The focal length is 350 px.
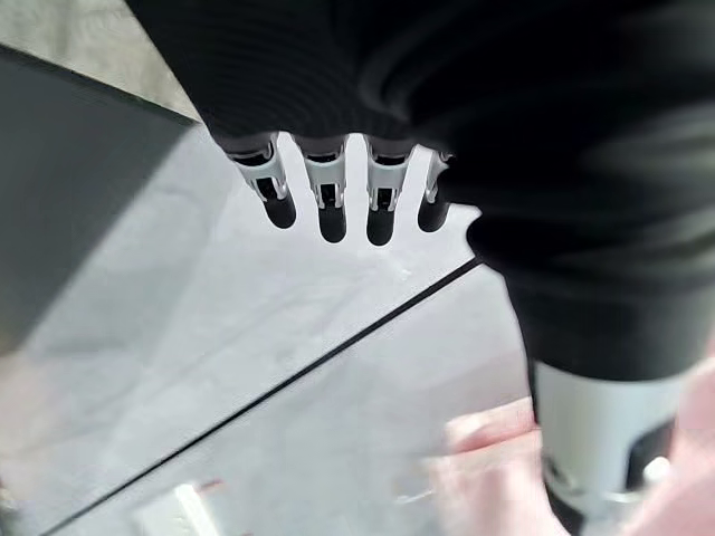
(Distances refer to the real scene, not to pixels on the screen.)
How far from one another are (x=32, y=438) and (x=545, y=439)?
0.66 metres

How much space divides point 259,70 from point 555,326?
0.08 metres

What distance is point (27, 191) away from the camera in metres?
0.28

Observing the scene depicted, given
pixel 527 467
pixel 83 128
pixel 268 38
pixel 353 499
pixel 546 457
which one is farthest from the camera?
pixel 353 499

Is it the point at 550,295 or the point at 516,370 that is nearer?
the point at 550,295

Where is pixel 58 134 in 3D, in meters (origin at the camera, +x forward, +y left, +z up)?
(0.249, 0.219, 0.110)

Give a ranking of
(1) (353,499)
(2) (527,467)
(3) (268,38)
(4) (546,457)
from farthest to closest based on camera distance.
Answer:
(1) (353,499)
(2) (527,467)
(4) (546,457)
(3) (268,38)

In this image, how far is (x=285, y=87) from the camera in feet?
0.24

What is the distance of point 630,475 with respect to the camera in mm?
75

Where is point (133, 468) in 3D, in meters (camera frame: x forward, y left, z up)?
(0.421, 0.278, -0.217)

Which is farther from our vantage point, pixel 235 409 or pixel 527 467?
pixel 235 409

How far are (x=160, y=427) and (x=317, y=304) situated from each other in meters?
0.25

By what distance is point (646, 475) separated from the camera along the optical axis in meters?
0.07

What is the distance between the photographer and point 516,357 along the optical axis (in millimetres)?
240

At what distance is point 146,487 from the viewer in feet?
1.37

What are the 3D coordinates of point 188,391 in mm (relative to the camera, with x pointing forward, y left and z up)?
(373, 188, -110)

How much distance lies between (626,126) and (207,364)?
0.38m

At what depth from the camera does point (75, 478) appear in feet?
1.51

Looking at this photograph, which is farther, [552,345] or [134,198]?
[134,198]

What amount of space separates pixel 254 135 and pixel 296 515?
1.229 feet

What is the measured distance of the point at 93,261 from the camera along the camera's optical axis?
388 millimetres

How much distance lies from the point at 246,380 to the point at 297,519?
14.9cm

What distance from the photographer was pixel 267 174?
134 millimetres
